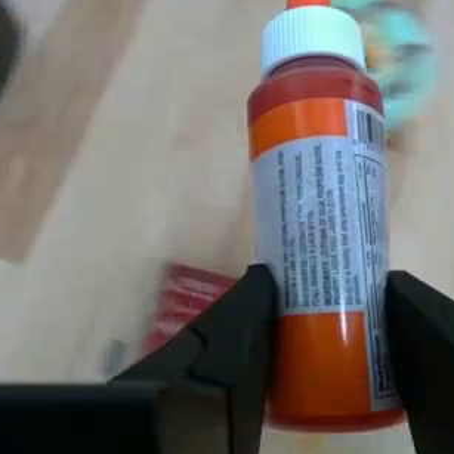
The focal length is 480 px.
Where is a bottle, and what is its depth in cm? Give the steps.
Location: (315, 219)
Endpoints: (253, 198), (386, 190)
Size in the image = √((386 - 253)² + (198 - 190)²) = 133 px
True size ≈ 3.0 cm
Distance from the camera = focal length × true size / size in the image = 480 × 3.0 / 133 = 10.8 cm
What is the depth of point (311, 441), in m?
0.203
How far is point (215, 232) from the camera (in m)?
0.245
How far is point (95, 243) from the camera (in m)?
0.239
